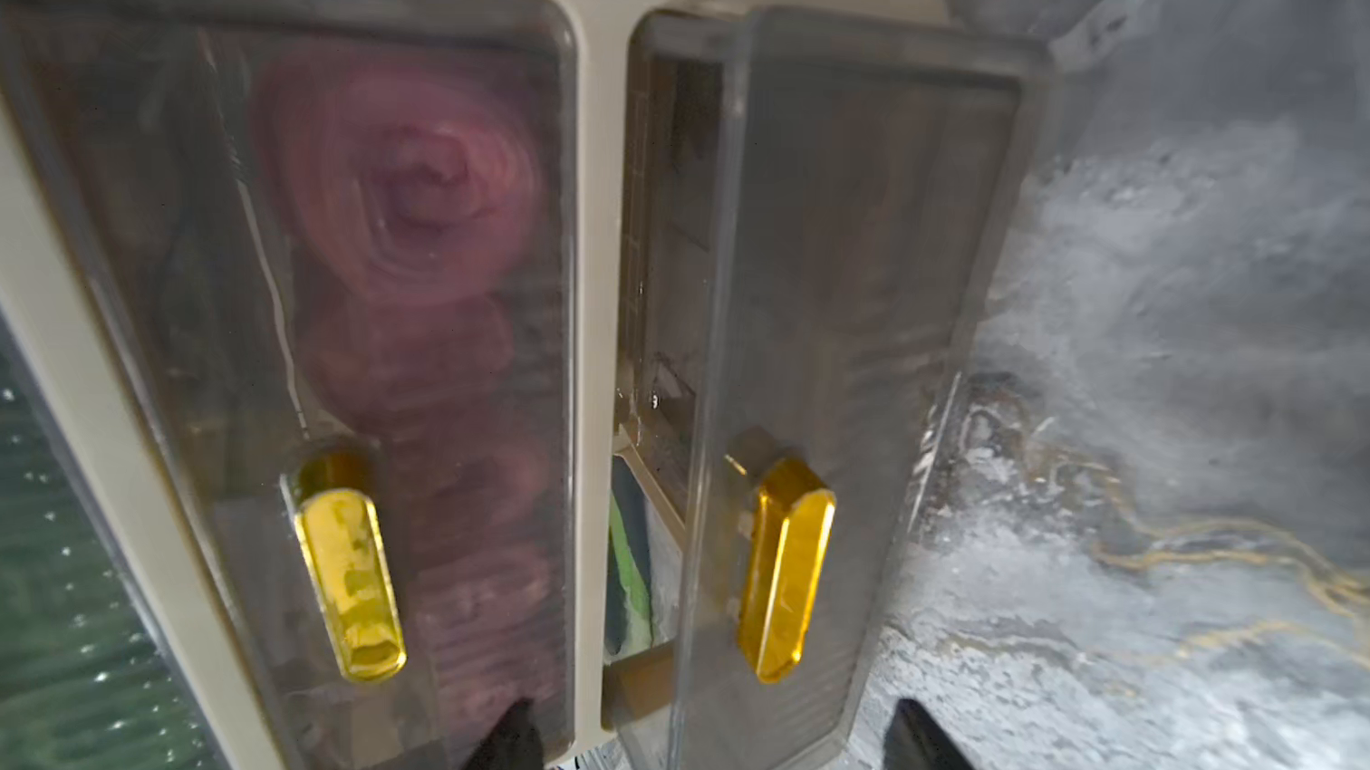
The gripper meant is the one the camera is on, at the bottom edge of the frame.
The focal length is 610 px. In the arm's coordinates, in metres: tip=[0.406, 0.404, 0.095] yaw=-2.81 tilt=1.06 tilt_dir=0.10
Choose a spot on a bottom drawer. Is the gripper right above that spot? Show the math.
Bottom drawer: at (834, 387)
Spot straight below the gripper: (1048, 586)
Gap right in the image ≈ -0.018 m
Gap up in the image ≈ 0.045 m
Image right, in the arm's axes = (cos(yaw), sin(yaw)) = (cos(-2.81), sin(-2.81)) = (-0.946, -0.326)
Image up, in the arm's axes = (-sin(yaw), cos(yaw)) = (0.326, -0.946)
Move = gap right × image right + gap up × image up = -0.018 × (-0.946, -0.326) + 0.045 × (0.326, -0.946) = (0.032, -0.037) m
Goal = tip + move = (0.406, 0.404) + (0.032, -0.037) = (0.438, 0.367) m
Distance to move = √(0.032² + (-0.037)²) = 0.049 m
Lined up (within 0.02 m)? 0.049 ≥ 0.02, so no
